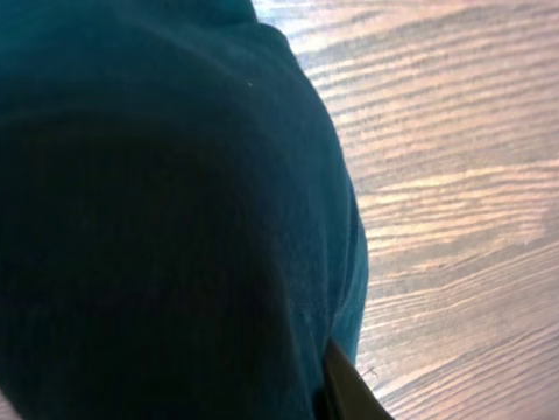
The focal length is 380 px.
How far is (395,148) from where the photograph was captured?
0.890ft

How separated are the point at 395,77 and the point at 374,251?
126mm

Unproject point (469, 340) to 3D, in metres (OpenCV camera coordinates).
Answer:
(0.169, 0.115, 0.329)

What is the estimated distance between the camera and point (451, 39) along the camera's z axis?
0.266 m

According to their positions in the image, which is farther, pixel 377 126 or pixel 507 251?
pixel 507 251

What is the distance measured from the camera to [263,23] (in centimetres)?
23.0

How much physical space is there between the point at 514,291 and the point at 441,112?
0.591 feet

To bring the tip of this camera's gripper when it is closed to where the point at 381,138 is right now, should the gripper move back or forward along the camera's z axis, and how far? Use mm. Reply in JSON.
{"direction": "forward", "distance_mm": 172}

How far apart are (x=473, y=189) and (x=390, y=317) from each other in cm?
12.2

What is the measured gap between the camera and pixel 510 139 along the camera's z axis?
0.976ft

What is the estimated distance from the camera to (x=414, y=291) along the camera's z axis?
0.987ft

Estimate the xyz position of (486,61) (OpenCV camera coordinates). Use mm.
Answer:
(155, -111, 277)

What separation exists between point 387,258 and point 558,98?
197 millimetres

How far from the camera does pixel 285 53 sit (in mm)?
230

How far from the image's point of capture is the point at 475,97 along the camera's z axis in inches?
11.07

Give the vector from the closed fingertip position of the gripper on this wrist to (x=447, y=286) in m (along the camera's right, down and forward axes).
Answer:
(0.138, 0.030, 0.215)

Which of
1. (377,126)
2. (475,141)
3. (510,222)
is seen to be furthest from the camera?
(510,222)

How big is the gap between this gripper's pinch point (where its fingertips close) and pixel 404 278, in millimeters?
224

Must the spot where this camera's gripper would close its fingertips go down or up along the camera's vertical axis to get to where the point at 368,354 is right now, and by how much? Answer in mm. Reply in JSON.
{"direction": "down", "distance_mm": 82}

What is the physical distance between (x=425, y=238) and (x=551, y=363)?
8.51 inches

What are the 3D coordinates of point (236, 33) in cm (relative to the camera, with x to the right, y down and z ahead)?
(-2.4, -10.0, 21.5)

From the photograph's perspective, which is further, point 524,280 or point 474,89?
point 524,280

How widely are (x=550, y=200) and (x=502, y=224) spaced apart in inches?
2.12

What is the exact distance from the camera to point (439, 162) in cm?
28.4

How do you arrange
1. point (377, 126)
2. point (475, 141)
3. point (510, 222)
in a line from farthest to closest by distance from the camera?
point (510, 222)
point (475, 141)
point (377, 126)

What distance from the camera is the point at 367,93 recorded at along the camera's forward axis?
0.258m

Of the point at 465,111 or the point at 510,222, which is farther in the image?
the point at 510,222
